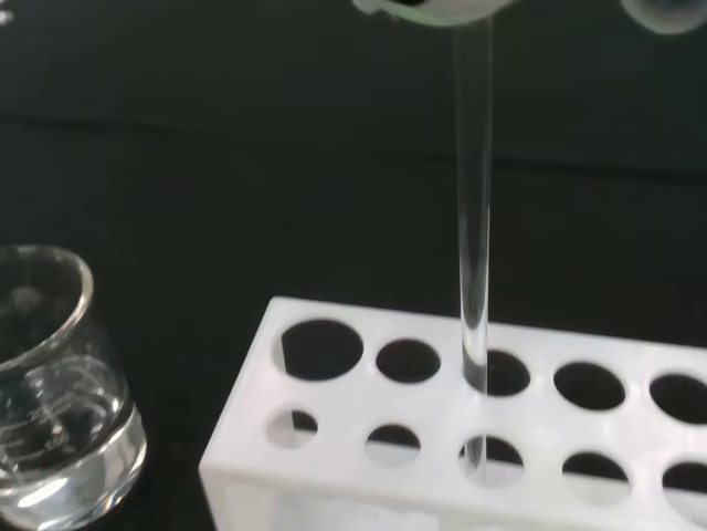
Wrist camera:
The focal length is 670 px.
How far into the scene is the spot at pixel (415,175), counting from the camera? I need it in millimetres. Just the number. 461
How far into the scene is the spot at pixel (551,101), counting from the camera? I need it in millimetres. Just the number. 532
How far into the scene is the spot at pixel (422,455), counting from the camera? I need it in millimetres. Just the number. 193
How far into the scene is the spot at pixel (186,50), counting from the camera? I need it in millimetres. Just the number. 623
